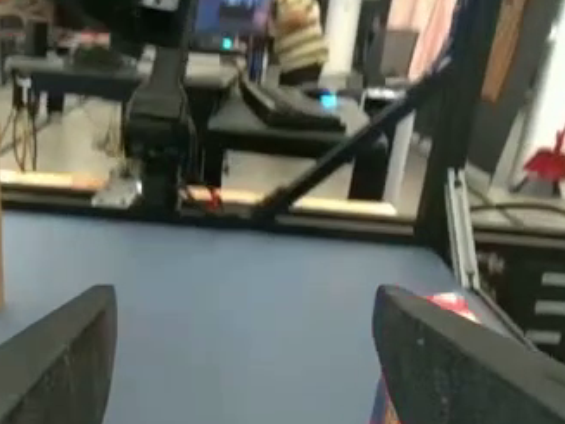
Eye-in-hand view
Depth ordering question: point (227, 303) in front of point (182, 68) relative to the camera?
yes

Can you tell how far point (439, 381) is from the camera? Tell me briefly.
That's 87 millimetres.

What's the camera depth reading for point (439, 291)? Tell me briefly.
It's roughly 637 millimetres from the lens.

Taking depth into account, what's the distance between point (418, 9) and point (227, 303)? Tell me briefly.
4437 millimetres

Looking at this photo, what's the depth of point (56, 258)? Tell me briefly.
Estimated at 579 millimetres.

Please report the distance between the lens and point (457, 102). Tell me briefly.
Estimated at 704 millimetres.

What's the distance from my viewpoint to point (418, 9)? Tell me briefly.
Looks like 4517 millimetres.

